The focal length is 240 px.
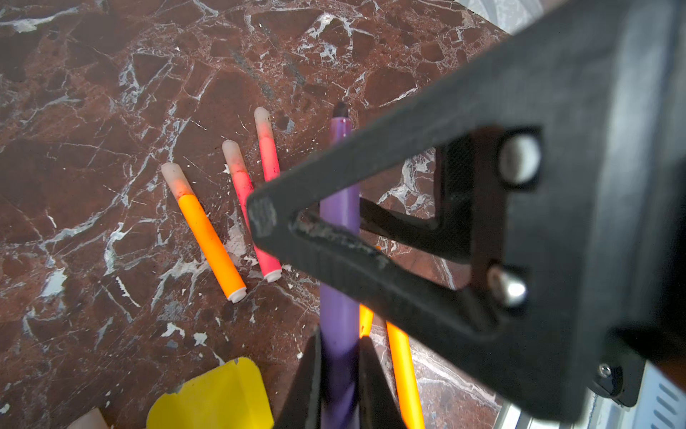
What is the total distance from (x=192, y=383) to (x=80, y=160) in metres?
0.223

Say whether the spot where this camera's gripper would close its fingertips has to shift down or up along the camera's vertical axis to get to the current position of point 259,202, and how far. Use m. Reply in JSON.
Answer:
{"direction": "up", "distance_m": 0.054}

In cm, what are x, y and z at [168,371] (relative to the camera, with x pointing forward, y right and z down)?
(18.1, -13.0, 11.1)

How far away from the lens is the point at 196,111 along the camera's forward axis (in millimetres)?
258

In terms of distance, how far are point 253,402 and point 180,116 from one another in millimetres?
258

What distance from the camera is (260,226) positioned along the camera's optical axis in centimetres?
6.9

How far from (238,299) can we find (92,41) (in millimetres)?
330

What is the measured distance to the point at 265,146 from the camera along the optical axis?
0.775 feet

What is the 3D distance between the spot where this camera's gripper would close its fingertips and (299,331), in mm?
116

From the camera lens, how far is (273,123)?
0.262m

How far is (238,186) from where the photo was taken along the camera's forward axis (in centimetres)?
22.1

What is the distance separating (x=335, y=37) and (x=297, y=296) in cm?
30.3

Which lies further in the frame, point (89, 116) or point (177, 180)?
point (89, 116)

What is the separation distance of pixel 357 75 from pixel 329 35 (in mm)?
71

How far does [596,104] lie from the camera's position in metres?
0.033

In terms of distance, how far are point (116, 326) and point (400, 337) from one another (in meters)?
0.223

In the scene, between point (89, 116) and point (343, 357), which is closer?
point (343, 357)

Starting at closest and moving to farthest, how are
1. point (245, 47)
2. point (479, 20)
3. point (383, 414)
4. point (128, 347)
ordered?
point (383, 414), point (128, 347), point (245, 47), point (479, 20)

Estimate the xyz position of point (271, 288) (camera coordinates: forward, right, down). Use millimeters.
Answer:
(206, -61, 60)

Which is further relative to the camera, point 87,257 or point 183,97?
point 183,97

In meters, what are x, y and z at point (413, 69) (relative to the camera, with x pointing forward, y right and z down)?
(0.310, 0.092, -0.173)

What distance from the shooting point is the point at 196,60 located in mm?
281

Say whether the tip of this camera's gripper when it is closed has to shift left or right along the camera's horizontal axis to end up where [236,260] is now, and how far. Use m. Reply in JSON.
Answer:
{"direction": "left", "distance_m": 0.092}

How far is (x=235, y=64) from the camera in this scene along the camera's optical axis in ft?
0.932

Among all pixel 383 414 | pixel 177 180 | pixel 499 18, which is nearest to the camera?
pixel 383 414

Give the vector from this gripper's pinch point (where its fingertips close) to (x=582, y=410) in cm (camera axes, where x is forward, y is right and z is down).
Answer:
(-5.2, 4.3, -1.8)

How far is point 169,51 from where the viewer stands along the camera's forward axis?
28.1cm
